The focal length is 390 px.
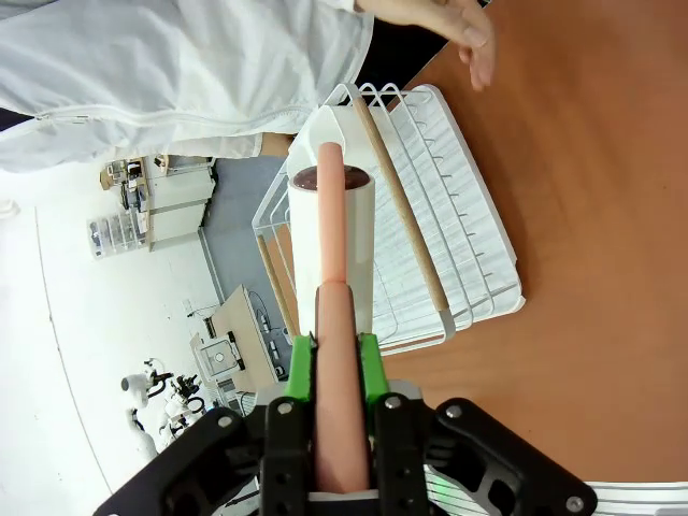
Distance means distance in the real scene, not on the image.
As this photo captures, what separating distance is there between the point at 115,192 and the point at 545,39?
5.940 m

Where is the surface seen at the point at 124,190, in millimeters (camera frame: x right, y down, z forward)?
(-3088, -1031, 4798)

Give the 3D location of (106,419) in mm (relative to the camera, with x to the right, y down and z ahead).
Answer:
(-3043, 1988, 4065)

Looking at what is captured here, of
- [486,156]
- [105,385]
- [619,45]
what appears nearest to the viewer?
[619,45]

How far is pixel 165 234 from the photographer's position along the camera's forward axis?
16.314 feet

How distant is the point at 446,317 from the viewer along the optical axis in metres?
0.368

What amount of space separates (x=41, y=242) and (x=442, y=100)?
5.820 m

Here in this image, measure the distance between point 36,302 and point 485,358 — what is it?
5.606 metres

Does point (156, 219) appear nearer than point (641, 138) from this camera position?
No

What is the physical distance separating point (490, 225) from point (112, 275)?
17.643ft

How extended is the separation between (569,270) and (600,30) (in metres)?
0.258

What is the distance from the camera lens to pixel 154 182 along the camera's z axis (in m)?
4.112

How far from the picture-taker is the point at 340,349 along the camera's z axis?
0.130 m

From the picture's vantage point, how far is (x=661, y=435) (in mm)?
293

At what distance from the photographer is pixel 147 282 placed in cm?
487.3

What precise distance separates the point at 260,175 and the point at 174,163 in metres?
1.610

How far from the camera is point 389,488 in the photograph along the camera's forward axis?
0.254 ft

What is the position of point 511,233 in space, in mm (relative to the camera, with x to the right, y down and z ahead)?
(199, -37, 437)

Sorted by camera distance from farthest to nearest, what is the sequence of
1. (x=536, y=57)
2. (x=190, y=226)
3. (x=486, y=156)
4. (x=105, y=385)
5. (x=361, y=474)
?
(x=190, y=226)
(x=105, y=385)
(x=486, y=156)
(x=536, y=57)
(x=361, y=474)

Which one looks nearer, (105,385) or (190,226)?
(105,385)

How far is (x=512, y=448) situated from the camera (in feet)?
0.265

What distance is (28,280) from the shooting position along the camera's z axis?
4.065 metres
